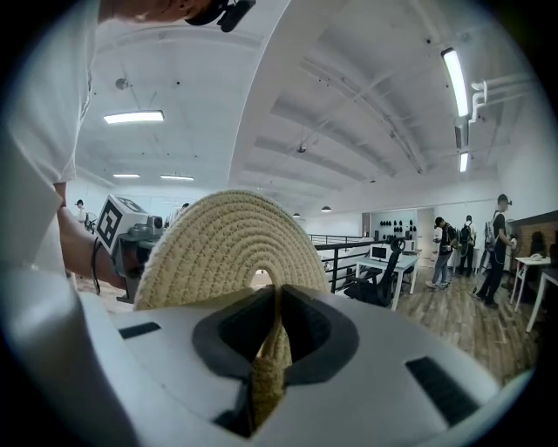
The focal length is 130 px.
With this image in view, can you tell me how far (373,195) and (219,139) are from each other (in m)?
6.449

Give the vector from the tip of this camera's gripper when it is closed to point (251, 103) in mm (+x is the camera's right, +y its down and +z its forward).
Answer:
(-193, -953, 692)

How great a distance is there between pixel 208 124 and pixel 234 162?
1968 millimetres

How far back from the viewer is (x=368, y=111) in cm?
169.5

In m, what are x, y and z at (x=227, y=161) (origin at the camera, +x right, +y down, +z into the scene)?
(-1.834, -2.142, 4.365)

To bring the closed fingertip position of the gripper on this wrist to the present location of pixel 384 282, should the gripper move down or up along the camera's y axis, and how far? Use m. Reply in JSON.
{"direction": "down", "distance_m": 0.641}

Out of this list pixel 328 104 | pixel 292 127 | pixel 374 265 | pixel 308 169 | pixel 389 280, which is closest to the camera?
pixel 389 280

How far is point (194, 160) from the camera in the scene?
13.239 feet

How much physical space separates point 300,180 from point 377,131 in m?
3.550

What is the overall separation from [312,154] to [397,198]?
13.454 ft

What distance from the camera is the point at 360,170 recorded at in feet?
15.275

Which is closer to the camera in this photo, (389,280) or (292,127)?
(389,280)

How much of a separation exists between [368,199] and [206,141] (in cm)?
675.6

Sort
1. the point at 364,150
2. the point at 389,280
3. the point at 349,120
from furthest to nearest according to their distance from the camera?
the point at 364,150
the point at 349,120
the point at 389,280

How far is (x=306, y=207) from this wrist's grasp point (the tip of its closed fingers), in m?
7.917

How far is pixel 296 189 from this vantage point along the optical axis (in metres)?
6.844

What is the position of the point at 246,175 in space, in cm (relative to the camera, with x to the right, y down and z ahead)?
(-135.8, -195.0, 543.5)

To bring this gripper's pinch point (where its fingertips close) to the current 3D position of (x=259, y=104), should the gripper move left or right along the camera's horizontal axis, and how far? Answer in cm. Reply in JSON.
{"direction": "left", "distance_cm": 13.4}

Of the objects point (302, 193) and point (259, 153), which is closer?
point (259, 153)

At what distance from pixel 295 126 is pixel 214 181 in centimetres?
414.8

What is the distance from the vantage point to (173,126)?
2332mm

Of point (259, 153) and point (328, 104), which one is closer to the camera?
point (328, 104)

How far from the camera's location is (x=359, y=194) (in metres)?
5.686

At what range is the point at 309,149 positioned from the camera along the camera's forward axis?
3.769 metres

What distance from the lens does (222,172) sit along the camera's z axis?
512.4 cm

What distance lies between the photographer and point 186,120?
7.353ft

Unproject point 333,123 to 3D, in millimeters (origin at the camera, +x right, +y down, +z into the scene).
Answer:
(1274, -2228, 2471)
